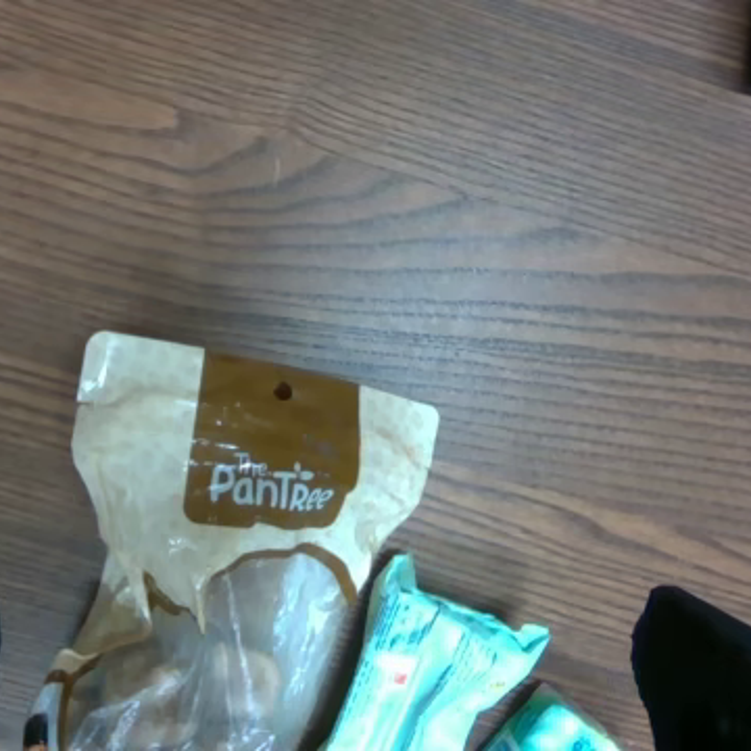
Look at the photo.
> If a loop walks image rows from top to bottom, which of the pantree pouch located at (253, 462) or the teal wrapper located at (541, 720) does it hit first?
the pantree pouch
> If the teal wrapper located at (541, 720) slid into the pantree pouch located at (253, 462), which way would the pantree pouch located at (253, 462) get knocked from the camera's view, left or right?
left
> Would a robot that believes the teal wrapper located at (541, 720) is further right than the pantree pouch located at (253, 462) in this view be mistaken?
no
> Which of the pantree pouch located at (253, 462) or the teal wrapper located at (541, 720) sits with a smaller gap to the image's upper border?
the pantree pouch
